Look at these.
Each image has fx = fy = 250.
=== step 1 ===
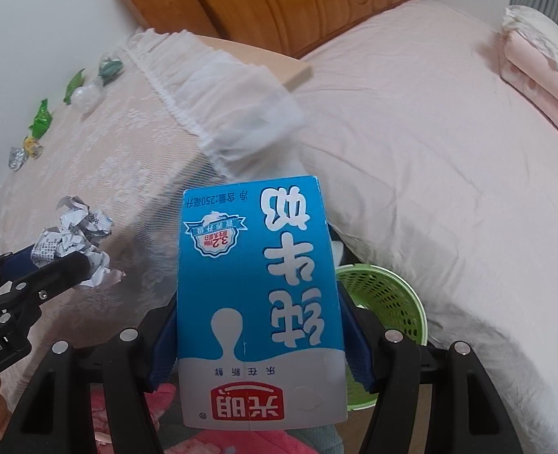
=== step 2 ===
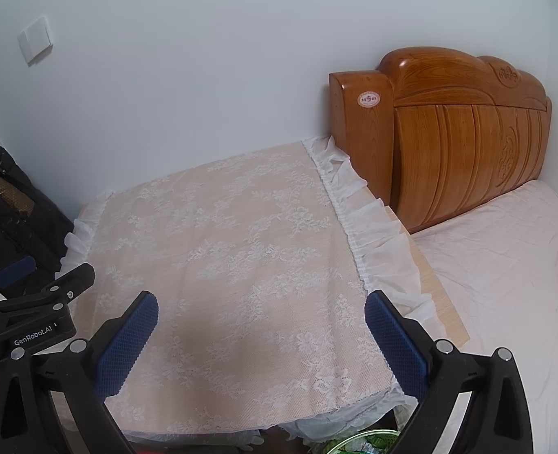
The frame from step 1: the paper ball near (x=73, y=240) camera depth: 11 cm
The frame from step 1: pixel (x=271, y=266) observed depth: 9 cm
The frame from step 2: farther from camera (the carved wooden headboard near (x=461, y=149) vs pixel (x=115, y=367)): the carved wooden headboard near (x=461, y=149)
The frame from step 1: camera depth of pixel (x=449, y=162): 48 cm
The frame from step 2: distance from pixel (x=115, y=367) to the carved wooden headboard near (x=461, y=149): 84 cm
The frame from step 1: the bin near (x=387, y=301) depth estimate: 51 cm
